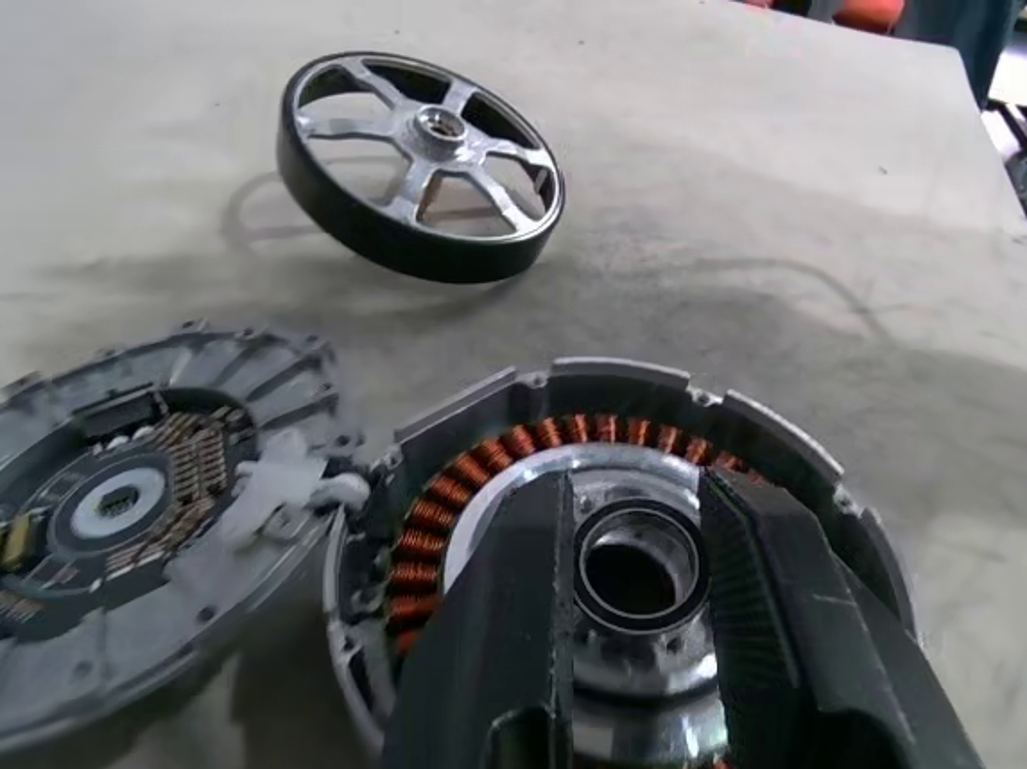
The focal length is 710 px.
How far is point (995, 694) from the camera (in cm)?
13.6
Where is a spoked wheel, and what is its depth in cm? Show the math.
Position in the image: (452, 129)
Edge pixels: (281, 101), (547, 234)
Apparent span = √((547 − 281)² + (234 − 101)²) = 297 px
Actual span ≈ 8.2 cm
Depth = focal length × actual span ÷ apparent span = 710 × 8.2 ÷ 297 = 19.6 cm
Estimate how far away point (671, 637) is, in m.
0.107
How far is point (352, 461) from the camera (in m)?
0.118
